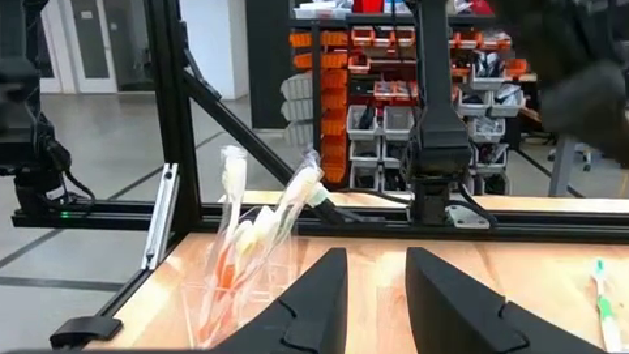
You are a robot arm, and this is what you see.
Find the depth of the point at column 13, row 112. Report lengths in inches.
24.0in.

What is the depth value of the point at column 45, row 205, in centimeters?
66.4cm.

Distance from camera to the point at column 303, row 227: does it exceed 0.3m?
Yes.

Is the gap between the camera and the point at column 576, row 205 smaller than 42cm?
No.

